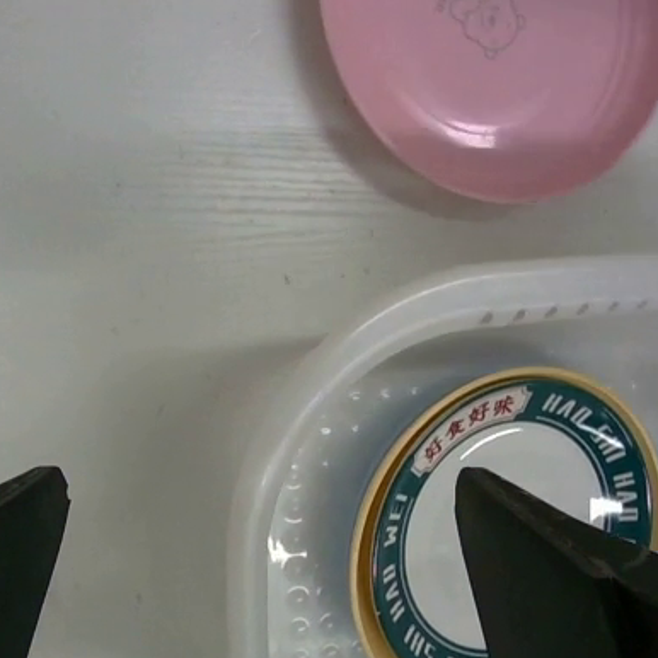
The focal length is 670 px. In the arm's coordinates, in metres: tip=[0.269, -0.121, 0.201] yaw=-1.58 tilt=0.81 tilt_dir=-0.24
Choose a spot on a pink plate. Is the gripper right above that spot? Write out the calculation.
Pink plate: at (508, 94)
Going straight down, the gripper lands at: (194, 403)
Offset right in the picture ≈ 0.168 m
Offset up in the picture ≈ 0.160 m
Picture right, in the arm's axes = (cos(yaw), sin(yaw)) = (cos(-1.58), sin(-1.58)) = (-0.009, -1.000)
Picture up, in the arm's axes = (-sin(yaw), cos(yaw)) = (1.000, -0.009)
Move = offset right × picture right + offset up × picture up = 0.168 × (-0.009, -1.000) + 0.160 × (1.000, -0.009) = (0.158, -0.169) m
Goal = tip + move = (0.269, -0.121) + (0.158, -0.169) = (0.427, -0.290) m
Length of the move = √(0.158² + (-0.169)²) = 0.231 m
Lined up (within 0.02 m)? 0.231 ≥ 0.02, so no
